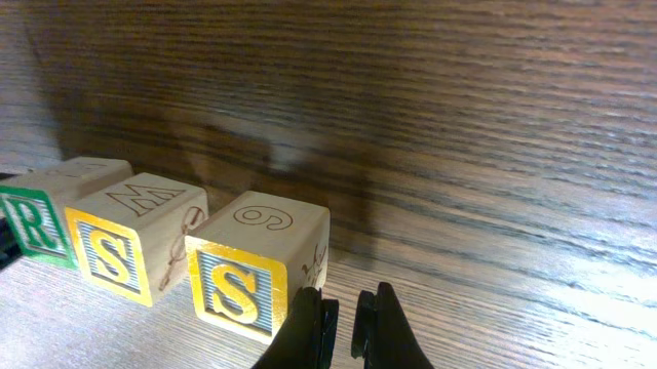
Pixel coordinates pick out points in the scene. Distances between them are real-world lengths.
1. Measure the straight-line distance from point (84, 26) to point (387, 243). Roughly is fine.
Approx. 122 mm
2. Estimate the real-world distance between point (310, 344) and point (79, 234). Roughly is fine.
Approx. 85 mm
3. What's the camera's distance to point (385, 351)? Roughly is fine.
Approx. 60 mm
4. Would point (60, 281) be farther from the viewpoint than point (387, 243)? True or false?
True
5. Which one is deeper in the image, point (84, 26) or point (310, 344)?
Point (84, 26)
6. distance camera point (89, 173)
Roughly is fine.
Approx. 115 mm
